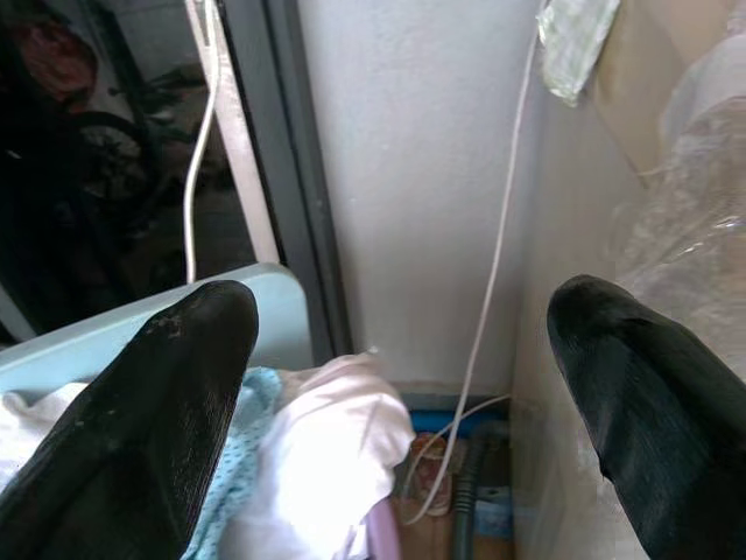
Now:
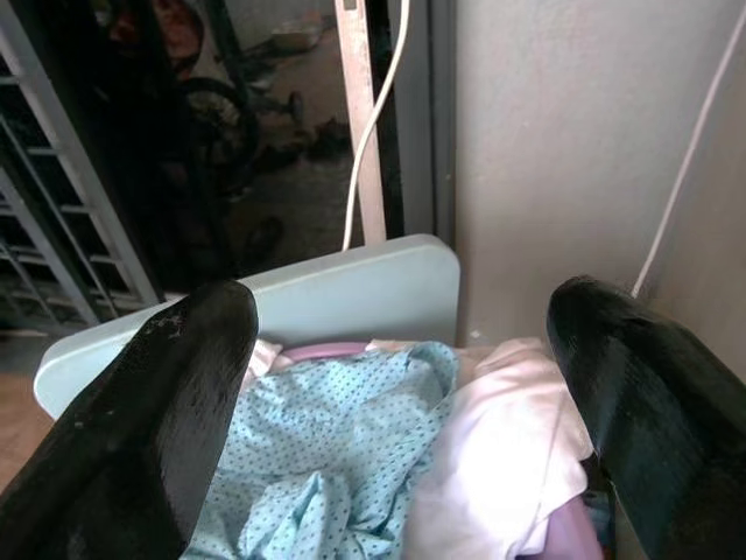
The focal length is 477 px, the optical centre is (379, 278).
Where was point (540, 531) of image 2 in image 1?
[361, 537]
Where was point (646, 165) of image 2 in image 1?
[497, 178]
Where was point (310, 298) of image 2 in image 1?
hidden
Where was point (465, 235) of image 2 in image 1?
[349, 255]
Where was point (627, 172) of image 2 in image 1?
[483, 185]
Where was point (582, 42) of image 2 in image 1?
[422, 71]
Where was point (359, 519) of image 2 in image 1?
hidden
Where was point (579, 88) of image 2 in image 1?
[428, 111]
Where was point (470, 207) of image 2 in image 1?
[348, 228]
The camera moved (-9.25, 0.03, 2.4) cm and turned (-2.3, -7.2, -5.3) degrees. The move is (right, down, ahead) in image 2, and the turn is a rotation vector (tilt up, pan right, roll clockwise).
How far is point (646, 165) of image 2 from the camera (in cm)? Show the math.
Same point in image 1: (497, 178)
Lens distortion: small
Without the rotation = (497, 178) rotated by (2.3, 7.2, 5.3) degrees = (575, 168)
Parallax in x = 575 - 646 = -71 px
Pixels from centre = 575 - 379 = 196 px
Depth = (focal length * move right - pixels from centre * move ahead) / parallax = (477 * (-9.25) - 196 * 2.4) / (-71) = (-4412.25 - 470.4) / (-71) = -4882.65 / (-71) = 68.8 cm
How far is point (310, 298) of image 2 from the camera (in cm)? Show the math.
Same point in image 1: hidden, so can't triangulate
Depth by eye ≈ 41.6 cm
